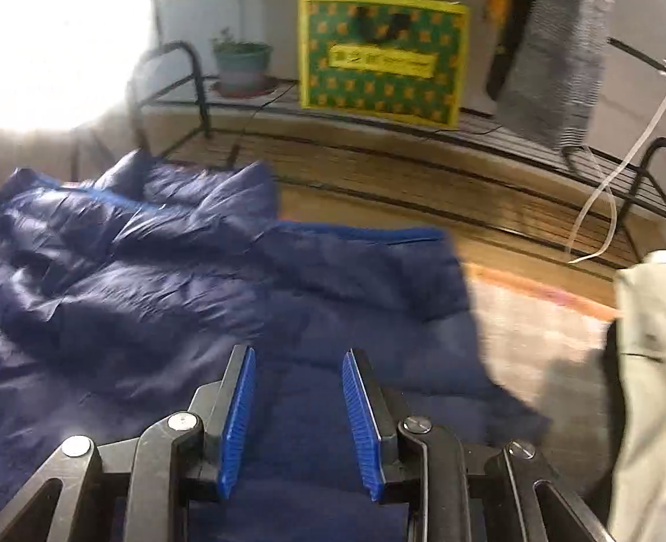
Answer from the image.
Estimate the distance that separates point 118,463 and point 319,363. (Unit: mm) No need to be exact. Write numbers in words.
one hundred twenty-six millimetres

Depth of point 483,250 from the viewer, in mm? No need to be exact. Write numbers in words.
seven hundred seventy-five millimetres

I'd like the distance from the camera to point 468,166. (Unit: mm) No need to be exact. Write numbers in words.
nine hundred fifty-eight millimetres

